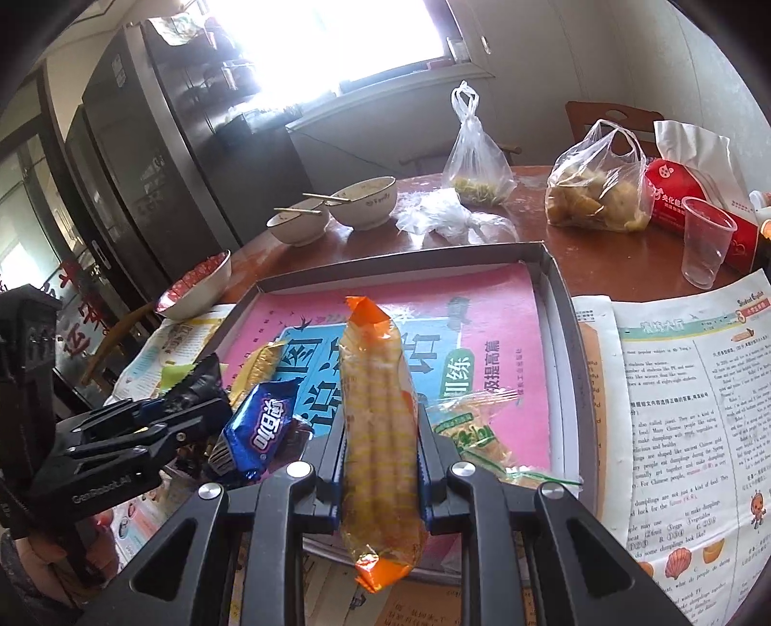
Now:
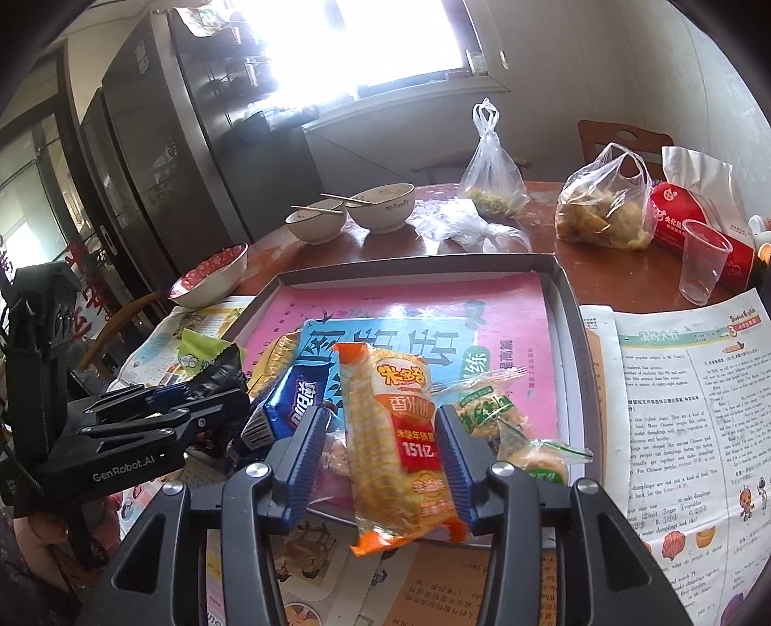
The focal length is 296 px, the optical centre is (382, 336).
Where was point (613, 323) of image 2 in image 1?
[611, 315]
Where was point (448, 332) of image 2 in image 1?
[429, 335]
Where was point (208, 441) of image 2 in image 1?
[189, 460]
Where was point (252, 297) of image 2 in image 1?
[232, 307]
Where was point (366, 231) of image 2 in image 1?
[350, 229]
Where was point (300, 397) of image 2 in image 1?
[265, 418]
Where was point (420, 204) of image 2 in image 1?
[405, 197]
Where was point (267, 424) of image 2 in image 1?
[228, 449]
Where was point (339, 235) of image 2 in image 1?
[323, 234]
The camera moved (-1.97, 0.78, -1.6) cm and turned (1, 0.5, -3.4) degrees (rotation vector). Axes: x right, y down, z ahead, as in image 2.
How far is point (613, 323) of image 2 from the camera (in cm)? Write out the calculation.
In image 1: (611, 315)
Lens distortion: too large to triangulate
Estimated depth ≈ 19.0 cm
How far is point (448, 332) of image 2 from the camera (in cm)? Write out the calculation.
In image 1: (429, 335)
Lens distortion: small
Corrected for the turn = (429, 335) rotated by (-1, -0.5, 3.4) degrees = (426, 343)
Parallax in x = 426 - 448 = -22 px
Pixels from centre = 426 - 382 = 44 px
Depth = (focal length · move right - pixels from centre · move ahead) / parallax = (296 · (-1.97) - 44 · (-1.6)) / (-22) = (-583.12 - (-70.4)) / (-22) = -512.72 / (-22) = 23.3 cm
